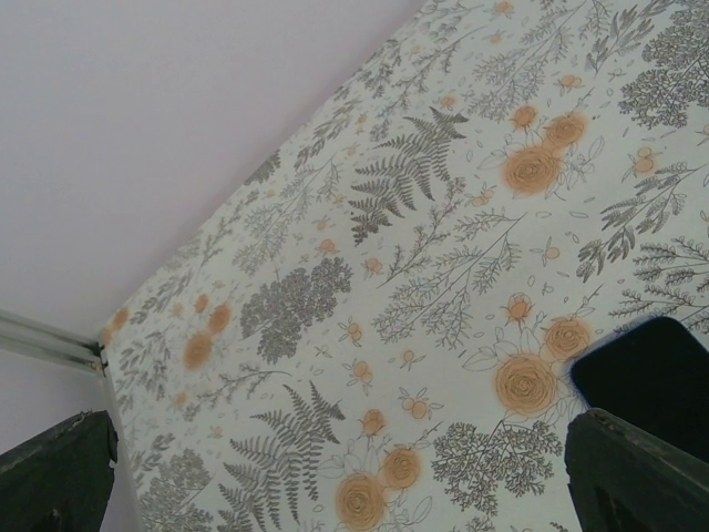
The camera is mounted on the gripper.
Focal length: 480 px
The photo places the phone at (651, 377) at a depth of 0.280 meters.
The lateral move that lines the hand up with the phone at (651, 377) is 0.186 meters right.
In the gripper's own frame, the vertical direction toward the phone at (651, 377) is down.
